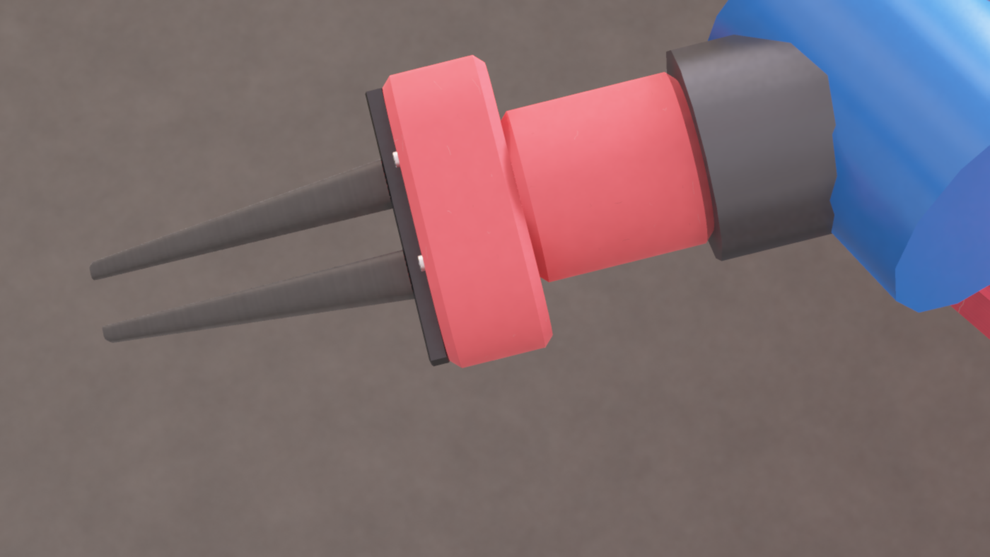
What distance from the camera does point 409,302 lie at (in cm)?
205.8

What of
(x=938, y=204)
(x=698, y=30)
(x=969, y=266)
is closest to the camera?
(x=938, y=204)

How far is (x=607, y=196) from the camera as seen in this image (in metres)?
0.683

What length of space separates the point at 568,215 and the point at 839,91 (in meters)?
0.090

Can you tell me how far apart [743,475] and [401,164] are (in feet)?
4.274

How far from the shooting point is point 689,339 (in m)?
2.036

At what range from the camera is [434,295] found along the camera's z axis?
26.83 inches

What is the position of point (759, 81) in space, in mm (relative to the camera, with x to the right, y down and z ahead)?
(81, -60, 680)

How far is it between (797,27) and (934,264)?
0.276ft

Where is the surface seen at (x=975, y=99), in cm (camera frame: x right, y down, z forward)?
(14.1, -5.3, 65.4)

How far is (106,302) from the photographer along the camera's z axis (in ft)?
6.742

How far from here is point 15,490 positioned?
6.350 feet

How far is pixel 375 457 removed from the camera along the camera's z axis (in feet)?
6.426

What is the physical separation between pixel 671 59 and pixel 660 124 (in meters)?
0.031

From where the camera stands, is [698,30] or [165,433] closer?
[165,433]

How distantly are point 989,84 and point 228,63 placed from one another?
1.634 m

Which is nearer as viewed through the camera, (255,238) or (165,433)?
(255,238)

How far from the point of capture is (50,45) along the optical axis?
224.1 cm

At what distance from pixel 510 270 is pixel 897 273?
11.7cm

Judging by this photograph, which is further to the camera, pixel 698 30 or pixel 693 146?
pixel 698 30

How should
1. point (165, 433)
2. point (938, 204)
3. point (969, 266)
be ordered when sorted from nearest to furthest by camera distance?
point (938, 204)
point (969, 266)
point (165, 433)

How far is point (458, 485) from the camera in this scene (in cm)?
194.2

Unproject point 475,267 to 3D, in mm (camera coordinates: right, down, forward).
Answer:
(-6, -3, 679)
